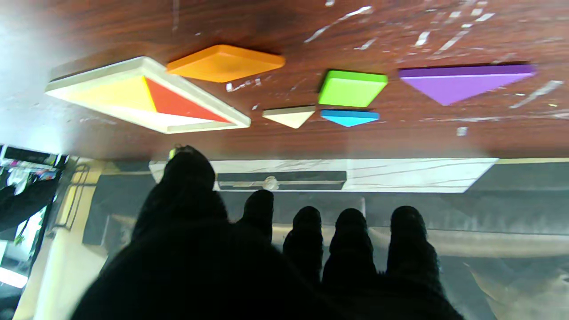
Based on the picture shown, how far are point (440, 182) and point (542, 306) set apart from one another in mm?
278

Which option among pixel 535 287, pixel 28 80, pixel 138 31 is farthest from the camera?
pixel 535 287

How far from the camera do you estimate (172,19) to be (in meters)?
0.155

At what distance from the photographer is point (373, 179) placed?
57.2cm

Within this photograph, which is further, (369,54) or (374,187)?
(374,187)

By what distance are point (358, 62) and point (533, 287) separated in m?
0.583

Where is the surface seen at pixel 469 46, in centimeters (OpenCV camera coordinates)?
(12.3, -7.4, 16.2)

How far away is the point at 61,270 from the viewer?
2.792ft

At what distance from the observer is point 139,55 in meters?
0.194

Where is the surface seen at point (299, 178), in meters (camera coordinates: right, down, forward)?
(0.035, 0.057, 0.636)

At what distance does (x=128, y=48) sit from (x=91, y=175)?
37.69 inches

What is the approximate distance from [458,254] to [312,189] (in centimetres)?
33.6

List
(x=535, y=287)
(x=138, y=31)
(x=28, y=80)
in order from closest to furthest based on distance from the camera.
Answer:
(x=138, y=31) < (x=28, y=80) < (x=535, y=287)

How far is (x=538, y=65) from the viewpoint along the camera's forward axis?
0.176 meters

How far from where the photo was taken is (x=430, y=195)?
54.1cm

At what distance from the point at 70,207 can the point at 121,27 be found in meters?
1.061

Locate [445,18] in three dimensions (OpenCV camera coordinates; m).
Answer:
(0.093, -0.080, 0.141)

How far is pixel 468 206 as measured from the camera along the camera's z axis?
515 millimetres

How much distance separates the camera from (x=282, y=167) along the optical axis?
660 mm

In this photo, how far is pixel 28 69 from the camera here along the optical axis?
0.220 meters

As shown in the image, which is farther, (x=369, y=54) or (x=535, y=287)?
(x=535, y=287)

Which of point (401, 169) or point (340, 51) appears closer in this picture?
point (340, 51)

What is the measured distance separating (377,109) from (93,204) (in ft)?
3.374
